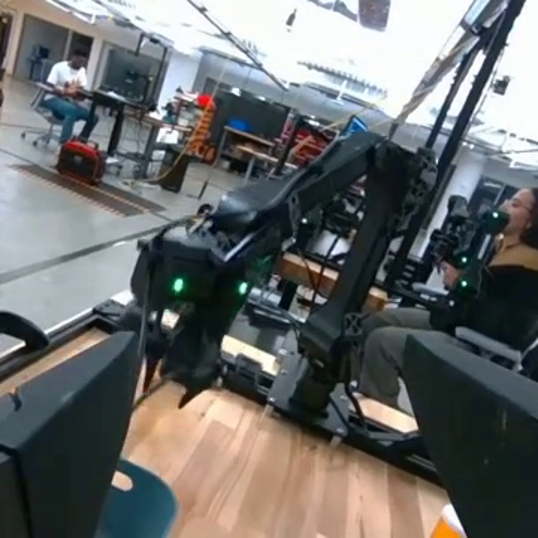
Q1. How far the fingers are from the teal bin seen at (141, 514)? Answer in a sentence.
A1. The teal bin seen at (141, 514) is 385 mm away.

